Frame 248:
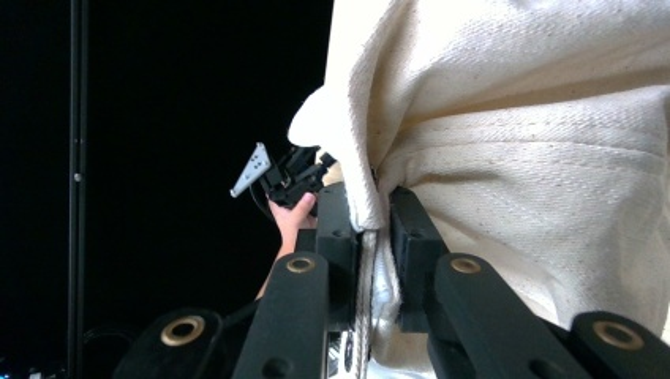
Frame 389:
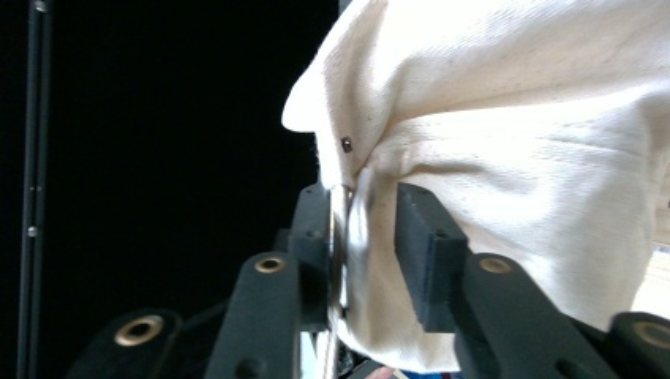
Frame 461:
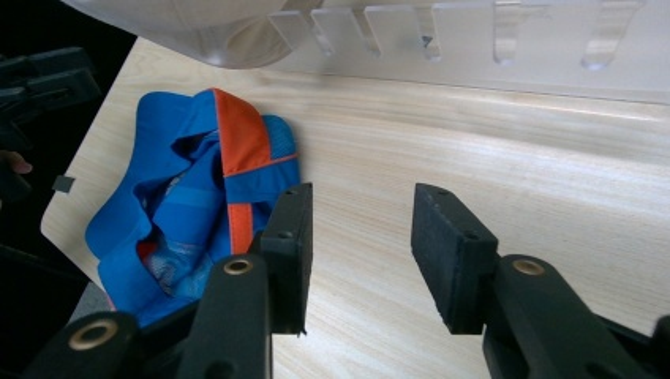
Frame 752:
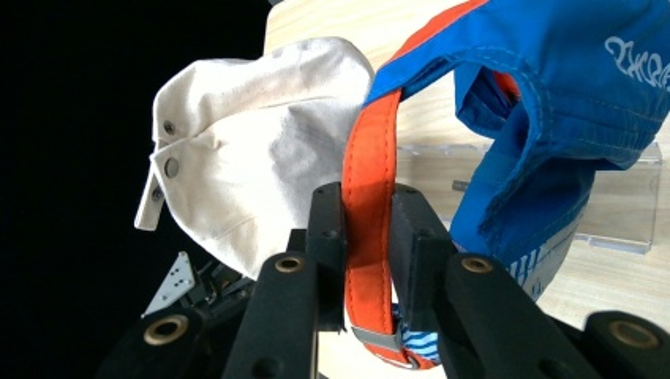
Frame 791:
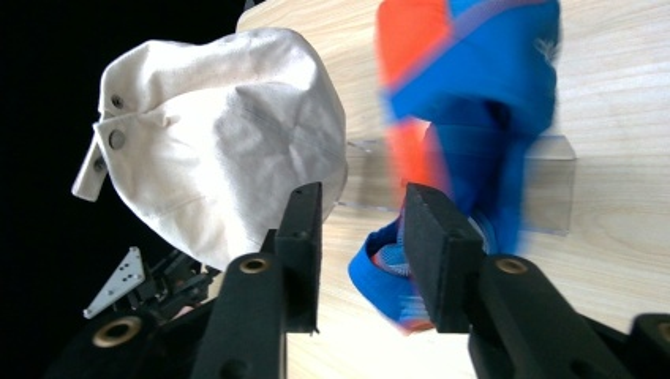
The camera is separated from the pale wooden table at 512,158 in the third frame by 18.8 cm.
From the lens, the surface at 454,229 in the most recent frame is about 7.6 cm away.
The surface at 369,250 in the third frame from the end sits 21.1 cm from the camera.
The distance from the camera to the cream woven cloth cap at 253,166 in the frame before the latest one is 22.6 cm.
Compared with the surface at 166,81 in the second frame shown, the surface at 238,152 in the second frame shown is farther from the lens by 14.3 cm.
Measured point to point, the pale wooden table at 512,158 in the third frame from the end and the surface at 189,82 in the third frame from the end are 33.4 cm apart.
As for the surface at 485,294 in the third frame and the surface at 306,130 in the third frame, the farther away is the surface at 306,130 in the third frame.
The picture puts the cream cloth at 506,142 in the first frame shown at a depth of 10.6 cm.
